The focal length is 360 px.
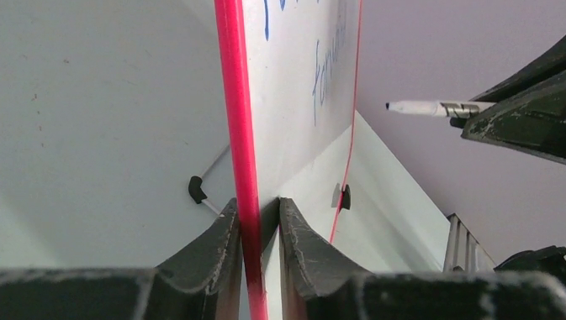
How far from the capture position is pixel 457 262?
633 mm

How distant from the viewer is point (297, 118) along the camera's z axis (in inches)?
6.24

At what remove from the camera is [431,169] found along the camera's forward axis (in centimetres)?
78.5

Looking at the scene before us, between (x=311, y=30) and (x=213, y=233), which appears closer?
(x=213, y=233)

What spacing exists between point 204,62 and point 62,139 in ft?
0.791

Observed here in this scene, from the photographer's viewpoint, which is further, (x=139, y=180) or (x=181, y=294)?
(x=139, y=180)

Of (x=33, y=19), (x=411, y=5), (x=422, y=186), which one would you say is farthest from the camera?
(x=422, y=186)

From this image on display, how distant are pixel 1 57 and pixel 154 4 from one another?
24.4 centimetres

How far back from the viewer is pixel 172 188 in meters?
0.304

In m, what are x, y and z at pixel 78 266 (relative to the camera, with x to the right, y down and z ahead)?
(-0.126, 0.066, 0.216)

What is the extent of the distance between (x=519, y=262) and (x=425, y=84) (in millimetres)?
392

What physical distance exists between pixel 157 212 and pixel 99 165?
0.056 m

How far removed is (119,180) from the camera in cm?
27.2

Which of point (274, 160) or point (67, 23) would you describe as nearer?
point (274, 160)

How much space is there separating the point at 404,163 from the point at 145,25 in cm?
60.1

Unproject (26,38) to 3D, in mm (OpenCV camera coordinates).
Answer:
(-215, -102, 291)

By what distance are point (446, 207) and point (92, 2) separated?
74.8 centimetres

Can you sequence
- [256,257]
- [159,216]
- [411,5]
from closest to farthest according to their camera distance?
[256,257] < [159,216] < [411,5]

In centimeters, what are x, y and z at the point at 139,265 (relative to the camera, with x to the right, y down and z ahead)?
(-9.9, 7.3, 24.2)

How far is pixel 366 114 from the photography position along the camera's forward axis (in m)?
0.814

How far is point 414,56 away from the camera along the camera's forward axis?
0.743 metres

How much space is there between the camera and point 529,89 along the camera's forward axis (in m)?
0.224

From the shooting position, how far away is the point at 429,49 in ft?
2.388
